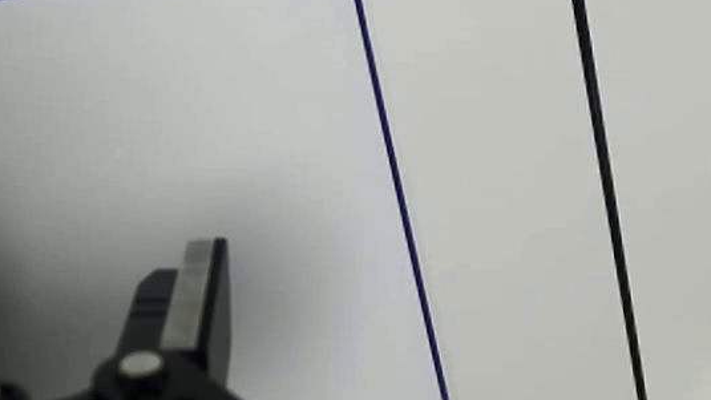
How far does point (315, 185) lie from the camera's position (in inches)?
12.87

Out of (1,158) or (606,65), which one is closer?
(1,158)

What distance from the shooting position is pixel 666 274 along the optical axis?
41.9 centimetres

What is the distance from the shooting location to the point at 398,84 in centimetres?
33.3

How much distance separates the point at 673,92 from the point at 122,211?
9.46 inches

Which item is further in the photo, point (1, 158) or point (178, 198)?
point (178, 198)

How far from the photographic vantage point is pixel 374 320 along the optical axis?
0.352 m

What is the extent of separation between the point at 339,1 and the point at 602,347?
0.659ft

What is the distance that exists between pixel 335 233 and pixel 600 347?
0.147m

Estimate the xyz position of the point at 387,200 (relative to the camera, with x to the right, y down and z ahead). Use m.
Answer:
(0.012, 0.000, 0.343)

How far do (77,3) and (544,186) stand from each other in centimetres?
19.9

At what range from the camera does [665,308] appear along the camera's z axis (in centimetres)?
42.4

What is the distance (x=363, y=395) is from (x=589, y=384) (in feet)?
0.375

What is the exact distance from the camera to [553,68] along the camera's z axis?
36.5 cm

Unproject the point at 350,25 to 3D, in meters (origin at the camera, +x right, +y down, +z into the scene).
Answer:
(-0.002, -0.062, 0.319)

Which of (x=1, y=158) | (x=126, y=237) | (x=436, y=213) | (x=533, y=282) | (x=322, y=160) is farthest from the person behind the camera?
(x=533, y=282)

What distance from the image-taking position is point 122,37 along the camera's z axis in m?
0.283

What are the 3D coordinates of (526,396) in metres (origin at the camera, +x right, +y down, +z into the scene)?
(0.073, 0.084, 0.397)

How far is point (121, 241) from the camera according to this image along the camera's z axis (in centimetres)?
29.8

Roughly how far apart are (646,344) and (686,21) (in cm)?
14.5

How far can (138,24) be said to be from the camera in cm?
28.5

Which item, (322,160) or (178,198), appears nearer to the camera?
(178,198)

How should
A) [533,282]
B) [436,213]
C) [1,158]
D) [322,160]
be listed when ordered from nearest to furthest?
[1,158]
[322,160]
[436,213]
[533,282]
